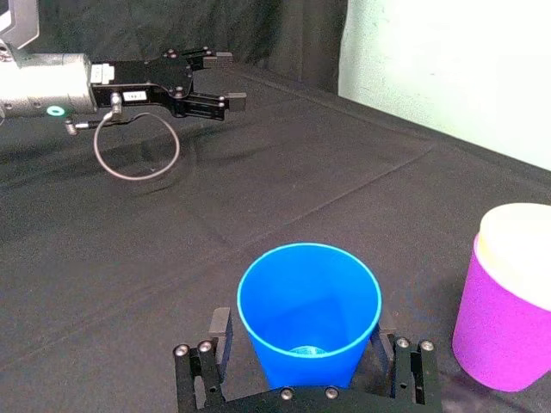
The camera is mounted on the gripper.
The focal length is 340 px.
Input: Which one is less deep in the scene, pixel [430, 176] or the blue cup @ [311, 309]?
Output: the blue cup @ [311, 309]
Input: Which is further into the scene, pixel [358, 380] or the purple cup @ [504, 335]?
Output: pixel [358, 380]
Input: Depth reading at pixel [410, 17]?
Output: 71.7 cm
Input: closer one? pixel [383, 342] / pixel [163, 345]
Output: pixel [383, 342]
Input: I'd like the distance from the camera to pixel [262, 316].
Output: 18.3 cm
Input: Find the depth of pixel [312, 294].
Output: 19.5 cm
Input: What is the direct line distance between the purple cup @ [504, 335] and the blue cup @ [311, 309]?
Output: 9.8 cm
